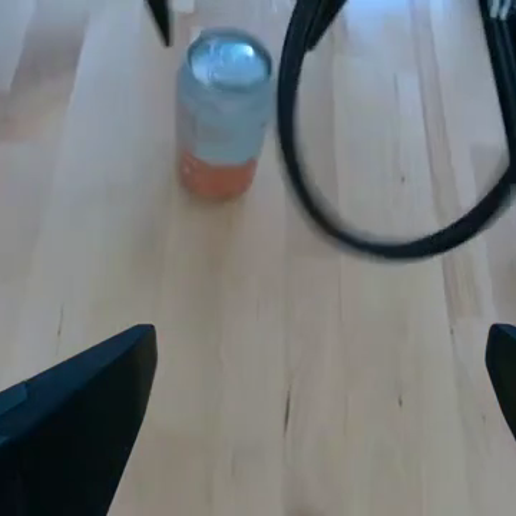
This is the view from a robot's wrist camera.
(1) How wide does the can measure? Use cm.
Solution: 6.3 cm
(2) Tell me how long the can is, end to end. Use cm.
Solution: 12.5 cm
